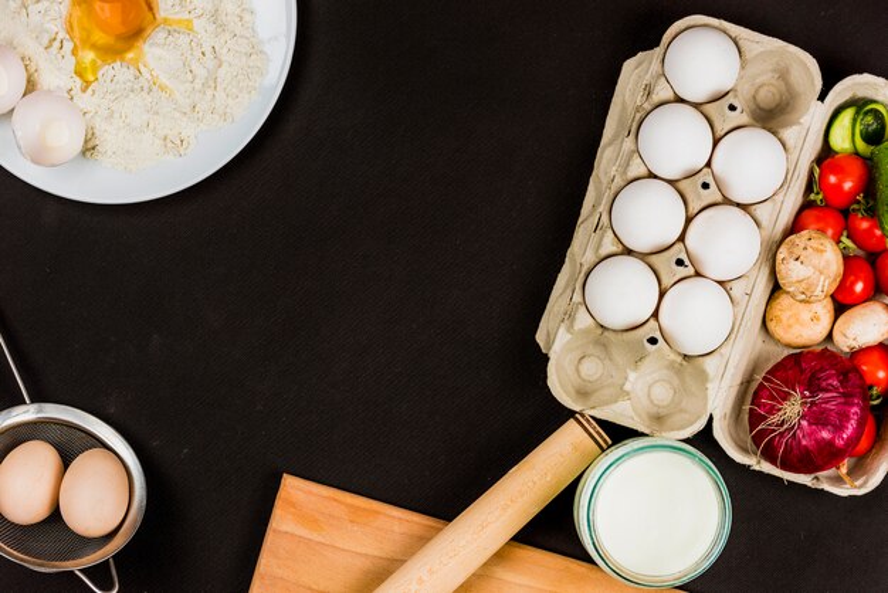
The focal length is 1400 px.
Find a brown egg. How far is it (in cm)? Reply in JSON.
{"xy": [94, 494], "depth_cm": 82.2}
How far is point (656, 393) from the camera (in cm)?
81.6
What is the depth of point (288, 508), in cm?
85.5
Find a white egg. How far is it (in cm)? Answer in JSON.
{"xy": [695, 317], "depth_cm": 78.8}
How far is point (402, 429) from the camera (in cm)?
87.5
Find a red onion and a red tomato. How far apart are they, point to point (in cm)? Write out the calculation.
Red onion: at (809, 412), depth ≈ 79.6 cm
Red tomato: at (843, 179), depth ≈ 82.2 cm
Offset across the image ≈ 13.8 cm
Depth offset = 82.2 − 79.6 = 2.6 cm
Distance = √(offset across the image² + depth offset²) = √(13.8² + 2.6²) = 14.0 cm
